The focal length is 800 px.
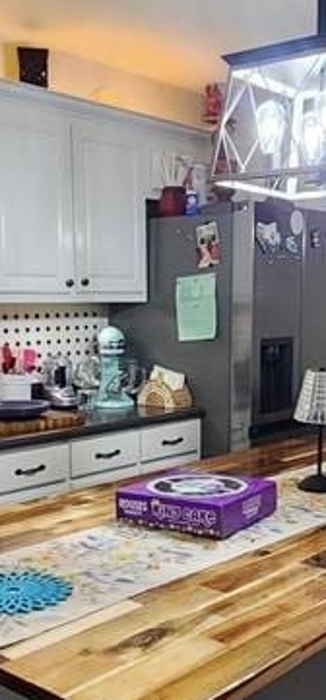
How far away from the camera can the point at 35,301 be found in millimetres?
3272

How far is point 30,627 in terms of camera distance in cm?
107

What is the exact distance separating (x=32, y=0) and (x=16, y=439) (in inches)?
63.1

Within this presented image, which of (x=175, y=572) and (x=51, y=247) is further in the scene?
(x=51, y=247)

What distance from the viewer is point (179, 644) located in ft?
3.32

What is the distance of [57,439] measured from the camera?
2.94m

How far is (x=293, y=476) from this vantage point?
2026 millimetres

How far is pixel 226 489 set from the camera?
1.60m

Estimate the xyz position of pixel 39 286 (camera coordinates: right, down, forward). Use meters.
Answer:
(-0.49, -0.25, 3.26)

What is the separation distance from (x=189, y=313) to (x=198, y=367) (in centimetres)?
24

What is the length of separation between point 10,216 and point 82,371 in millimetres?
892

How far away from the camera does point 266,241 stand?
3456 millimetres

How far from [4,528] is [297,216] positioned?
2469 millimetres

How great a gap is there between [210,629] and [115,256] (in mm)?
2651

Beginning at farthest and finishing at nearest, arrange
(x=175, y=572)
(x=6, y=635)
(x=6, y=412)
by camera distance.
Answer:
(x=6, y=412), (x=175, y=572), (x=6, y=635)

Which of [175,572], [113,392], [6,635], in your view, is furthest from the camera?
[113,392]

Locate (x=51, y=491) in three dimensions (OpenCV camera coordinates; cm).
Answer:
(-42, 54, 296)

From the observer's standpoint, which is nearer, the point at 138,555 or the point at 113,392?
the point at 138,555

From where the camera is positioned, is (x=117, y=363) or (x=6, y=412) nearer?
(x=6, y=412)

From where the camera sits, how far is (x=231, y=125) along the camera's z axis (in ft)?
6.27

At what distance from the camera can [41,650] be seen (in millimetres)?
995

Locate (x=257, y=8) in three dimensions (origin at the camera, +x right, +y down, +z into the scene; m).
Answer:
(0.35, -1.26, 3.15)

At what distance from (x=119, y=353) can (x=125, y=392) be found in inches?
7.4
